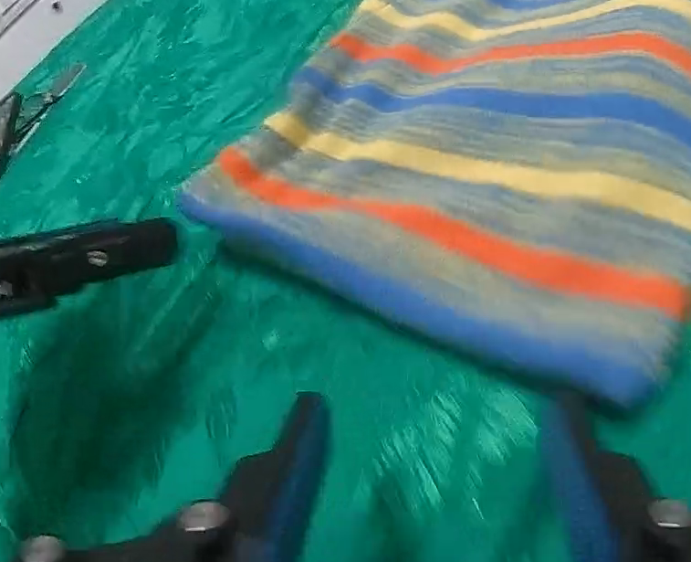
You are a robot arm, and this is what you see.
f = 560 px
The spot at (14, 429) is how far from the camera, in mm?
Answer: roughly 246 mm
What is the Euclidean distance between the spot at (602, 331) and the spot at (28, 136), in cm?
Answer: roughly 56.2 cm
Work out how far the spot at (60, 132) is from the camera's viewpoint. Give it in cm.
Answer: roughly 44.6 cm
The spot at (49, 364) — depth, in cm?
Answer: roughly 25.6 cm
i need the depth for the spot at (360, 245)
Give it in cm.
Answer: roughly 17.8 cm
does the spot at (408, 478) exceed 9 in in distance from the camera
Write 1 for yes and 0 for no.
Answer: 0
